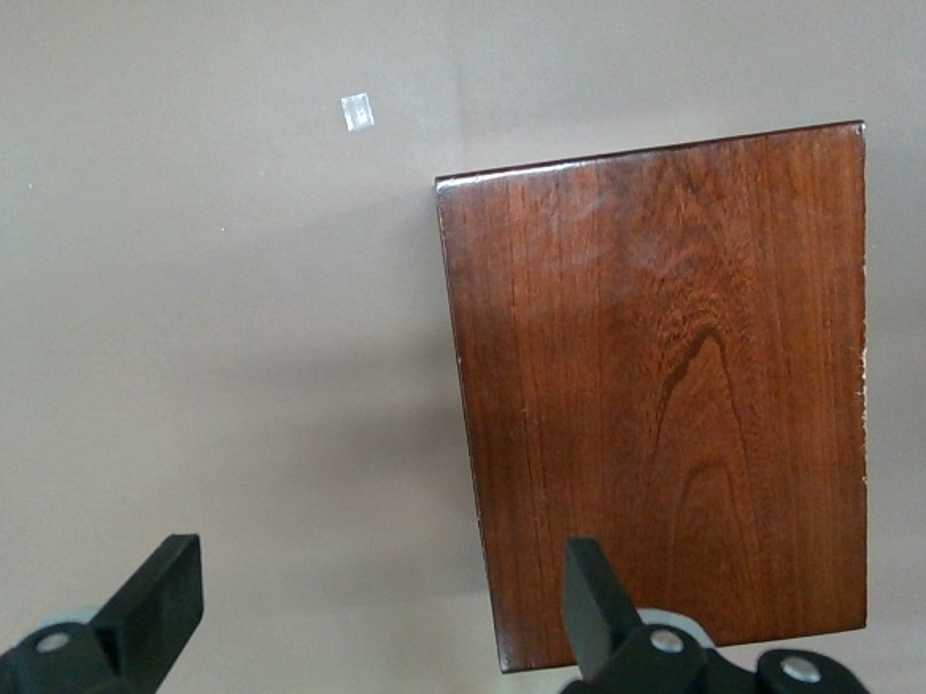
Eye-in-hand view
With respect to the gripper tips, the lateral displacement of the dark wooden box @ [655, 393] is 157 millimetres to the right.
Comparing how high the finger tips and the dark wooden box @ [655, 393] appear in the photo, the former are lower.
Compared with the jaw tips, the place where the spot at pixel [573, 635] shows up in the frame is lower.
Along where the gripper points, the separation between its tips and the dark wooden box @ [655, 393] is 226 millimetres.
